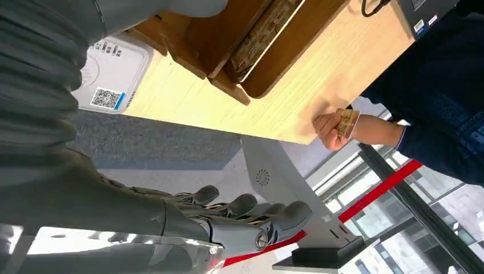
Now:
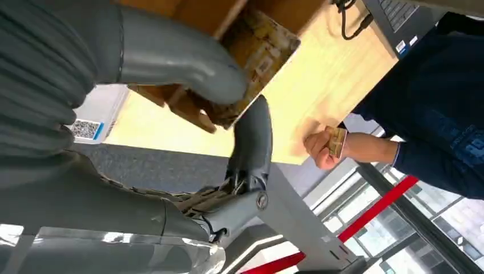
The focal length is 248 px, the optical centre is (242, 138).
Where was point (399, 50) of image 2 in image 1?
[417, 30]
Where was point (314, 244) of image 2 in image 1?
[316, 222]
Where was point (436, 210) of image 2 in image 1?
[435, 196]
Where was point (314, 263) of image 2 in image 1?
[314, 241]
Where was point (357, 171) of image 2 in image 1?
[359, 155]
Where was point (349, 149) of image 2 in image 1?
[356, 130]
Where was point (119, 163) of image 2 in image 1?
[125, 139]
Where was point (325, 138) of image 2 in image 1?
[336, 119]
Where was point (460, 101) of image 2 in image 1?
[474, 85]
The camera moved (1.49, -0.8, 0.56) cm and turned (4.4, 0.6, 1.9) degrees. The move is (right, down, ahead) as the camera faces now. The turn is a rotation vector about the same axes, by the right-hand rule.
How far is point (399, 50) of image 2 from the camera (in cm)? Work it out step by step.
In image 1: (417, 30)
Lens distortion: small
Without the rotation = (417, 30) rotated by (-4.4, -0.6, -1.9) degrees = (405, 47)
Shift in x = 405 − 399 = 6 px, too small to triangulate
Estimated depth ≈ 44.8 cm
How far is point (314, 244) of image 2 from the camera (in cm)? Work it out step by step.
In image 1: (316, 222)
Lens distortion: small
Without the rotation = (316, 222) rotated by (-4.4, -0.6, -1.9) degrees = (318, 241)
Shift in x = 318 − 314 = 4 px, too small to triangulate
Estimated depth ≈ 107.8 cm
